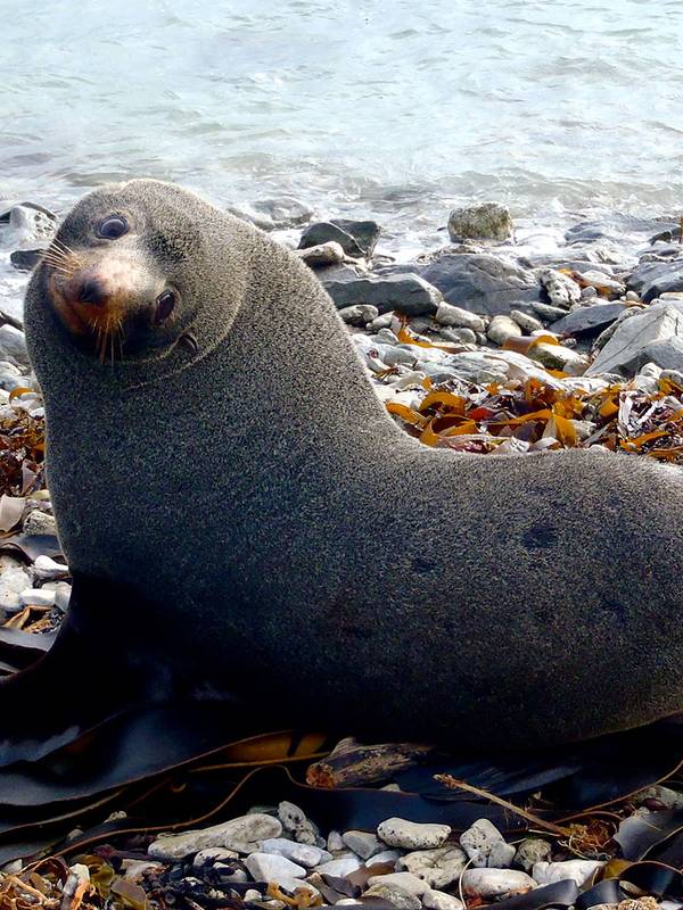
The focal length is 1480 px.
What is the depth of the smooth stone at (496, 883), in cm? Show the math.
Edge pixels: (458, 883), (534, 883)
Real size ≈ 15.5 cm
Size in pixels = 534 - 458 = 76 px
Depth = focal length * real size / size in pixels = 1480 * 15.5 / 76 = 301.8 cm
